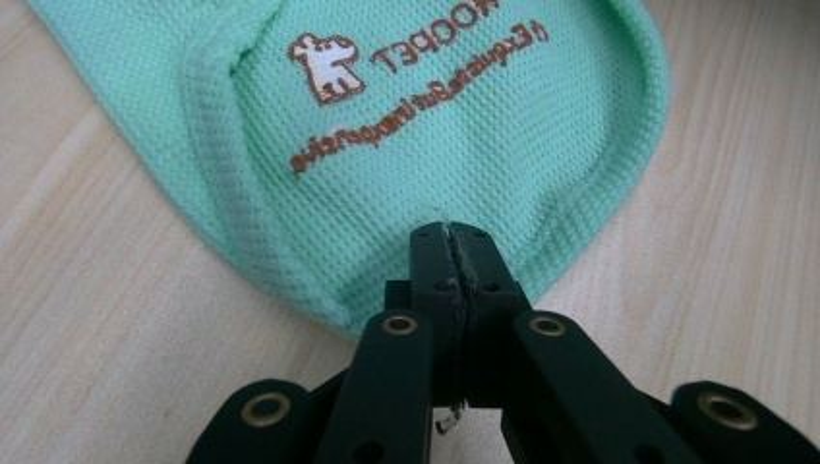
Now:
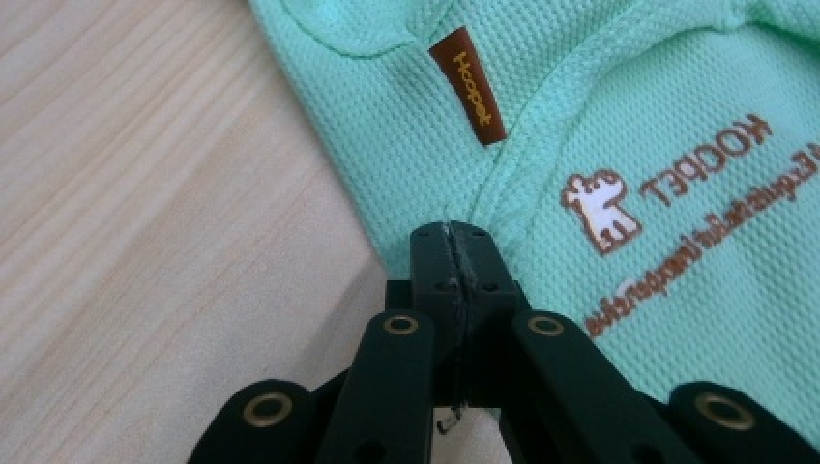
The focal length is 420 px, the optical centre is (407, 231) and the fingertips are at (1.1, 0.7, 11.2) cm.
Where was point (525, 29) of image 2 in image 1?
out of view
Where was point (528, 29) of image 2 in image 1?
out of view
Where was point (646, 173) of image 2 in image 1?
[381, 42]
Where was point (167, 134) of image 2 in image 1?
out of view
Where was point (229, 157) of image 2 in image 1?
out of view
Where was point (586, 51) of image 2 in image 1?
out of view
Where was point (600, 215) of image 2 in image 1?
[326, 71]
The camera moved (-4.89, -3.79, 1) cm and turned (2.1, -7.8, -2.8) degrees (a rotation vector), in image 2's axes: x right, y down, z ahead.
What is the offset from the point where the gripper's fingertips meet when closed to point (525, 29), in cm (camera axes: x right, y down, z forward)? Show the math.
Match in image 1: out of view, so can't triangulate
Estimated depth ≈ 11.1 cm
Right of the camera = (x - centre x) × depth / focal length = (525 - 407) × 11.1 / 420 = 3.1 cm
Down from the camera = (y - centre y) × depth / focal length = (29 - 231) × 11.1 / 420 = -5.3 cm
From the fingertips = (right, down, depth) - fingertips = (3.1, -5.3, 11.1) - (1.1, 0.7, 11.2) = (2.0, -6.0, -0.1) cm
Would closing now pinch that exact spot? no
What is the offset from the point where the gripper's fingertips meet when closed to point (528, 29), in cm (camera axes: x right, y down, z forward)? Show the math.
Match in image 1: out of view, so can't triangulate
Estimated depth ≈ 11.0 cm
Right of the camera = (x - centre x) × depth / focal length = (528 - 407) × 11.0 / 420 = 3.2 cm
Down from the camera = (y - centre y) × depth / focal length = (29 - 231) × 11.0 / 420 = -5.3 cm
From the fingertips = (right, down, depth) - fingertips = (3.2, -5.3, 11.0) - (1.1, 0.7, 11.2) = (2.1, -6.0, -0.2) cm
Would closing now pinch that exact spot? no
